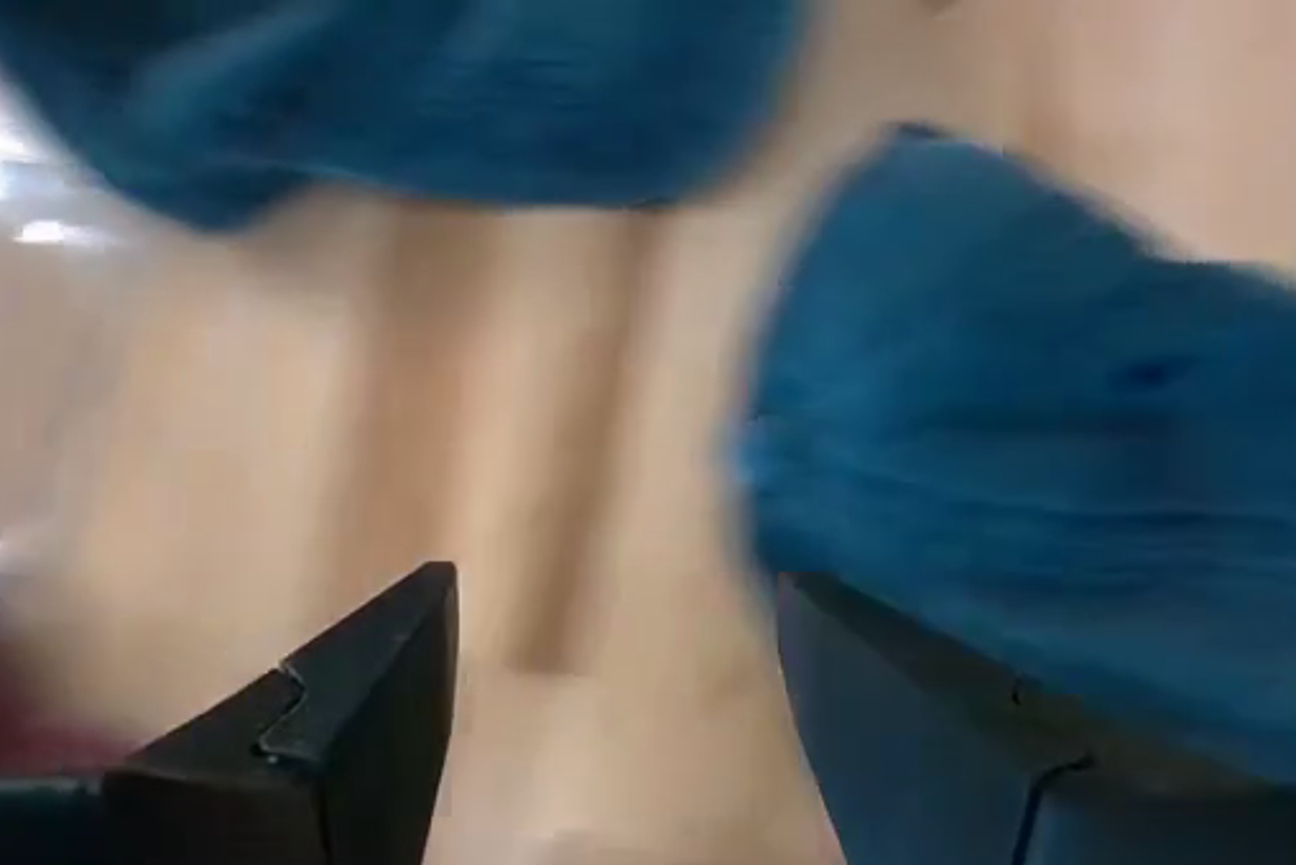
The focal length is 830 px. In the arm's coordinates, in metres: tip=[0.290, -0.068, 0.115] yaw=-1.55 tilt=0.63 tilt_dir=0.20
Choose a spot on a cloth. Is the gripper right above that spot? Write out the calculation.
Cloth: pixel (483, 100)
Where the gripper would land: (656, 651)
Error right in the picture: about -0.039 m
Error up in the picture: about 0.143 m
Picture right, in the arm's axes = (cos(yaw), sin(yaw)) = (cos(-1.55), sin(-1.55)) = (0.021, -1.000)
Picture up, in the arm's axes = (-sin(yaw), cos(yaw)) = (1.000, 0.021)
Move = error right * picture right + error up * picture up = -0.039 * (0.021, -1.000) + 0.143 * (1.000, 0.021) = (0.142, 0.042) m
Goal = tip + move = (0.290, -0.068) + (0.142, 0.042) = (0.432, -0.026) m
Distance to move = sqrt(0.142^2 + 0.042^2) = 0.148 m
Lined up (within 0.02 m)? 0.148 >= 0.02, so no
